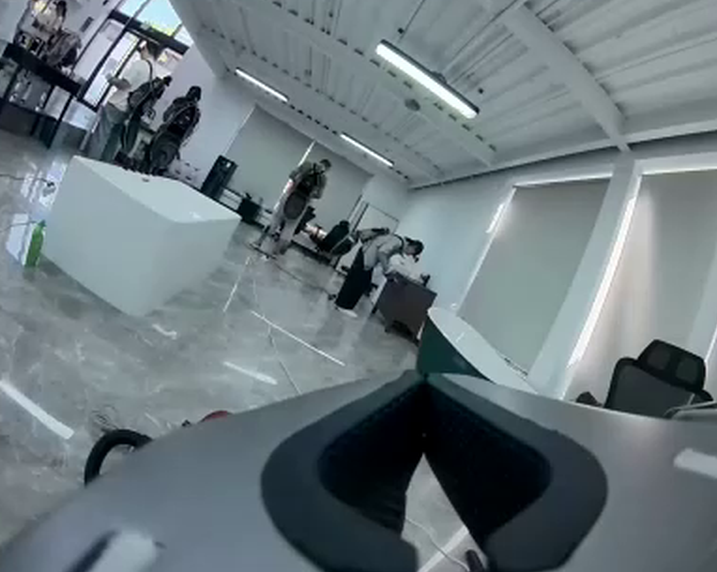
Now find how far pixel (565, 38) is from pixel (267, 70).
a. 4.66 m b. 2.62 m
a
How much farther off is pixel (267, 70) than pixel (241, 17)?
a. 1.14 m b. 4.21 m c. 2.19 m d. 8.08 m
a
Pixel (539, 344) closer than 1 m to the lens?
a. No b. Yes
a
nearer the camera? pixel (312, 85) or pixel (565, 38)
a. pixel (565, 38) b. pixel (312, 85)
a
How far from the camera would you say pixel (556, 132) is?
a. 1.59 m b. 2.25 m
b
